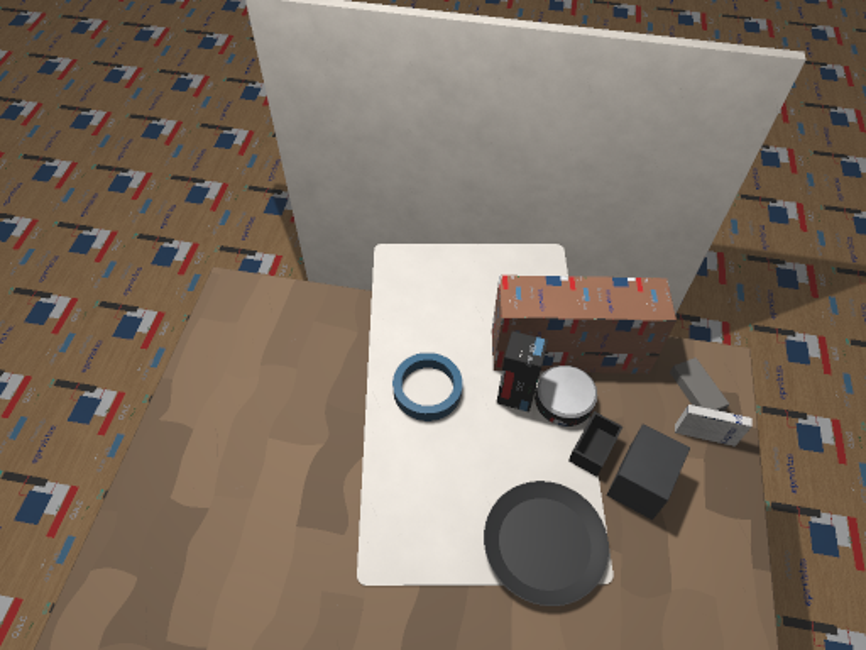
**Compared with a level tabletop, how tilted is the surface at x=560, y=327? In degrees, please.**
approx. 89°

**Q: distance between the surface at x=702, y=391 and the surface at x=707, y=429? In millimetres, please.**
approx. 65 mm

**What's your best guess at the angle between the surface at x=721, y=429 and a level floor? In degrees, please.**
approx. 89°

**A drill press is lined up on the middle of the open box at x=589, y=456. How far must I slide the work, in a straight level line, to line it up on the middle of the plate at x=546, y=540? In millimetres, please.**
approx. 153 mm

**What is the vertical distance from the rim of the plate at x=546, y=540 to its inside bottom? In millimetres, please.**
approx. 10 mm

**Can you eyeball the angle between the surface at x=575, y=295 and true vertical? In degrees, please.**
approx. 90°

